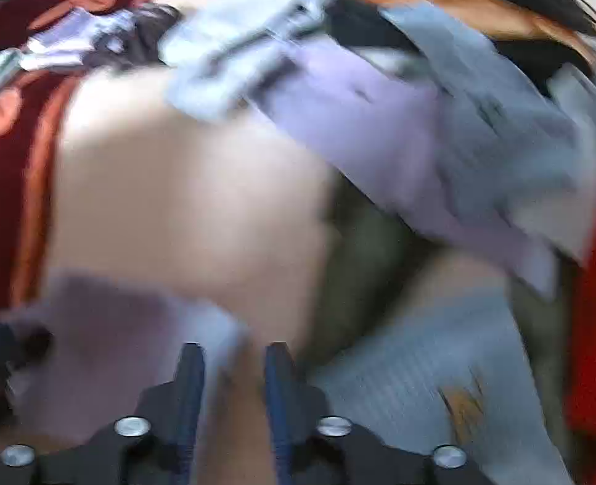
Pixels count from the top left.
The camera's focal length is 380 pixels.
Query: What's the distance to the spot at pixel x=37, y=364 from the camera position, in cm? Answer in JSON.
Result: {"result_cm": 15.8}
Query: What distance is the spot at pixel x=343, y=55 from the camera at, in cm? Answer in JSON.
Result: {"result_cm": 22.7}
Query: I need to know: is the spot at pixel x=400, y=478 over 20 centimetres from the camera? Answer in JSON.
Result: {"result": false}
